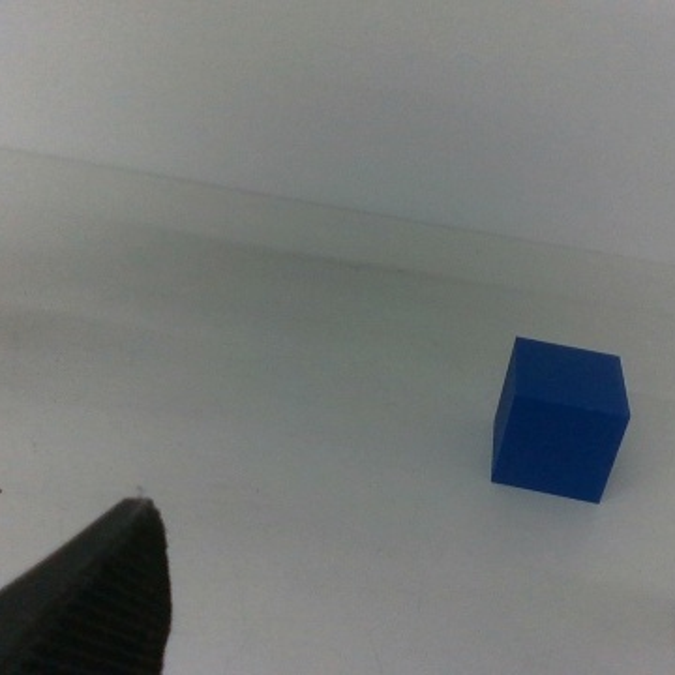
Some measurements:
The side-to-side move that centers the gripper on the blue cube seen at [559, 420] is 6.9 centimeters right.
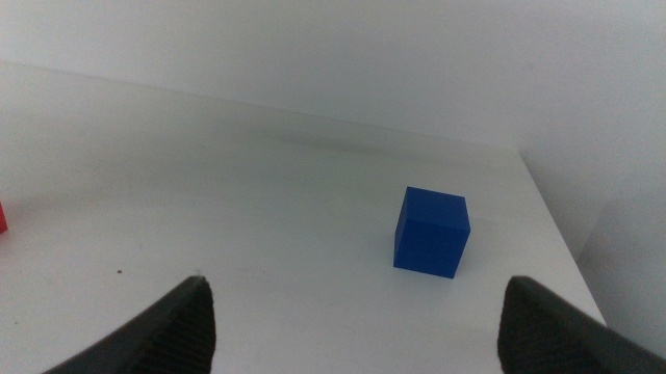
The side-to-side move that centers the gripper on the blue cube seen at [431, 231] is 6.9 centimeters right.
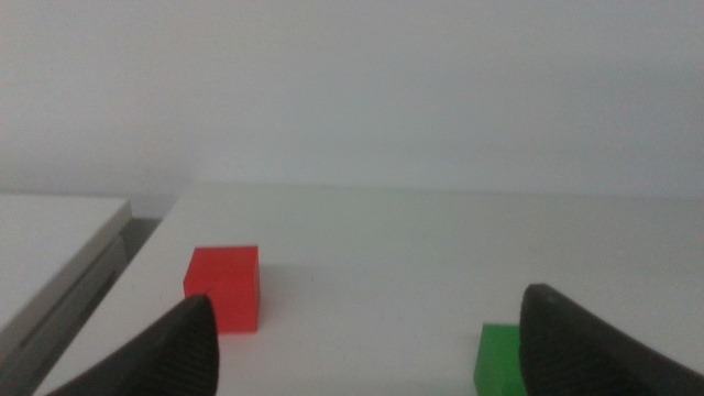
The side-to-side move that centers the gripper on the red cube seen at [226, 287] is 9.8 centimeters left.
